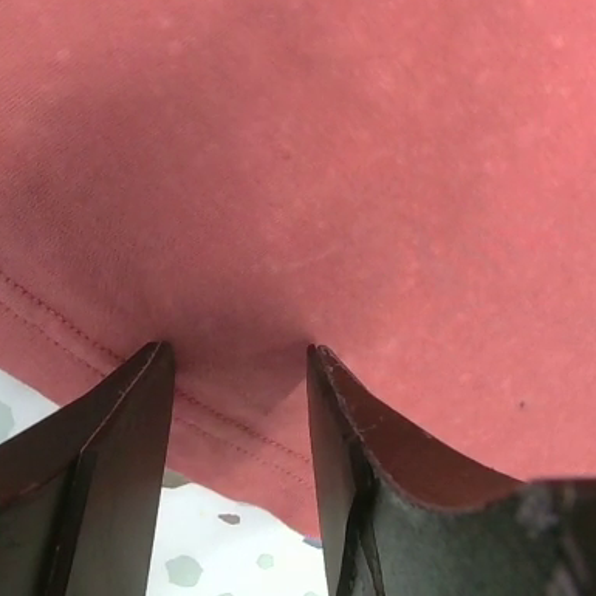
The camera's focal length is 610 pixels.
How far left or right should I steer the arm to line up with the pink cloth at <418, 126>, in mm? Maybe 42 millimeters to the right.
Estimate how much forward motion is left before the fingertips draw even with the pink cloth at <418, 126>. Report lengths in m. About 0.033 meters along the axis.
